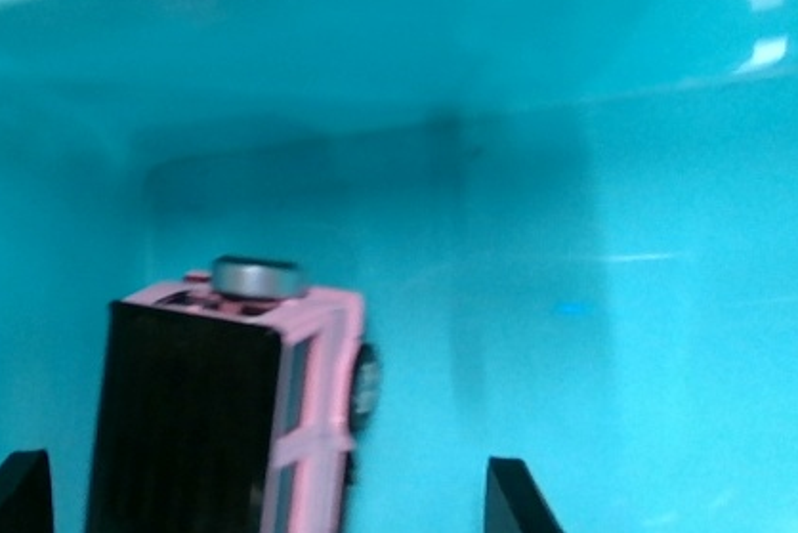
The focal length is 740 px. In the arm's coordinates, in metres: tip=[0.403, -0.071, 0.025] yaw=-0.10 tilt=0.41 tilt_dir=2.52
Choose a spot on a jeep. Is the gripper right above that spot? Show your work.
Jeep: pixel (224, 488)
Going straight down, the gripper lands at: (275, 472)
Error right in the image ≈ -0.004 m
Error up in the image ≈ 0.001 m
Image right, in the arm's axes = (cos(yaw), sin(yaw)) = (cos(-0.10), sin(-0.10)) = (0.995, -0.100)
Image up, in the arm's axes = (-sin(yaw), cos(yaw)) = (0.100, 0.995)
Move = error right * image right + error up * image up = -0.004 * (0.995, -0.100) + 0.001 * (0.100, 0.995) = (-0.004, 0.001) m
New position = tip + move = (0.403, -0.071) + (-0.004, 0.001) = (0.399, -0.070) m
Distance to move = sqrt((-0.004)^2 + 0.001^2) = 0.004 m
Lined up (within 0.02 m)? 0.004 < 0.02, so yes
